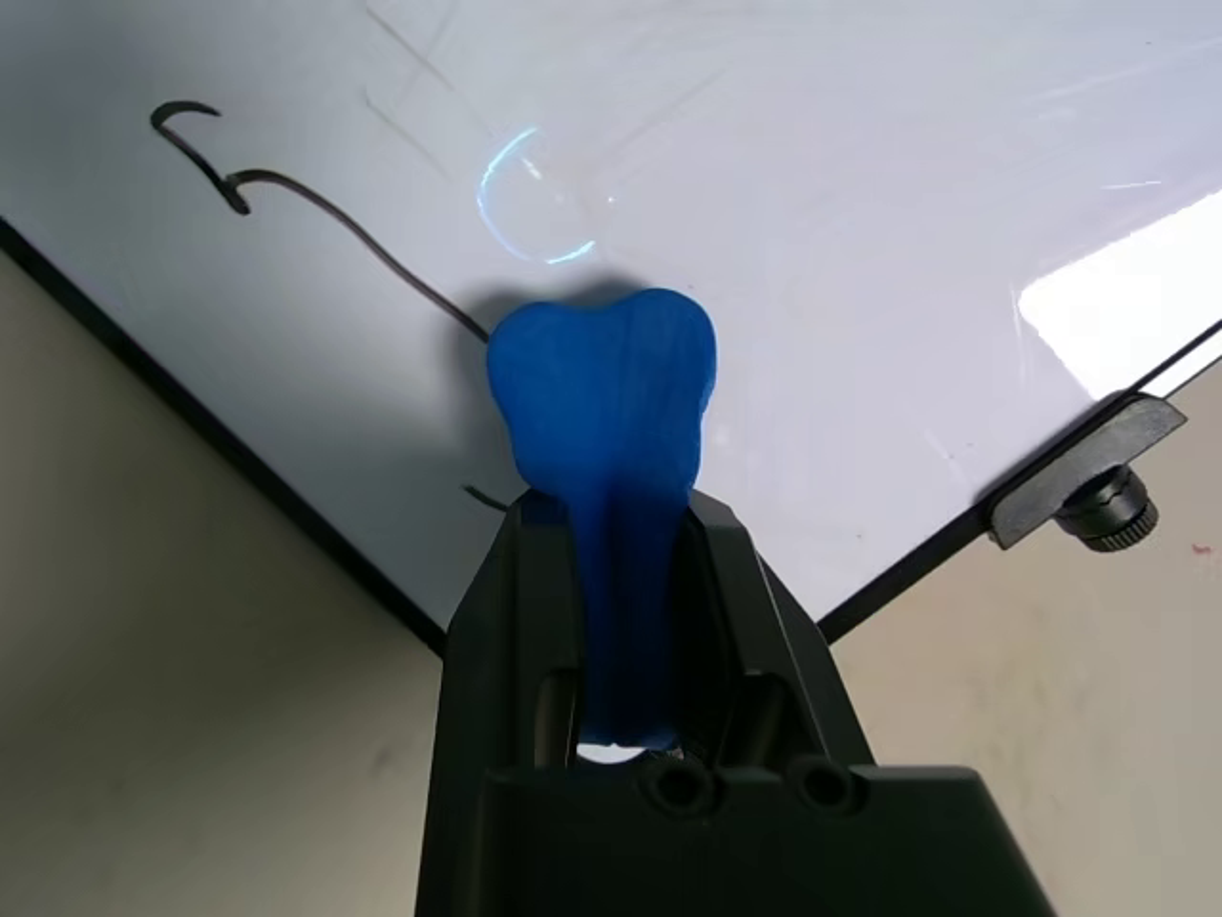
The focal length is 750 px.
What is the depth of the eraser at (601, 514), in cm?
12.0
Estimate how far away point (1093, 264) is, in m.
0.125
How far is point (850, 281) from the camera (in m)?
0.130
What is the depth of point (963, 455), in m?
0.139
